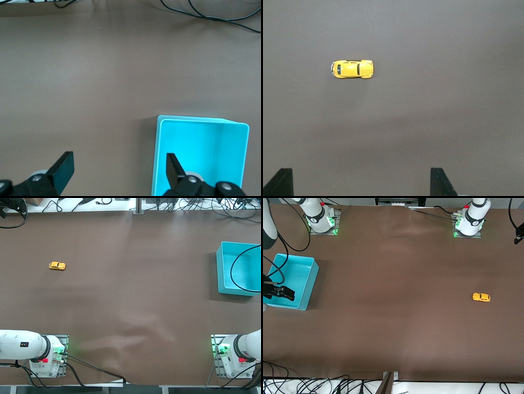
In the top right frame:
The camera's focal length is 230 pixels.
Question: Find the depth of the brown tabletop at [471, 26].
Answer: It's 622 mm away.

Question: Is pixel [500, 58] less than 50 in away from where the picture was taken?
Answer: yes

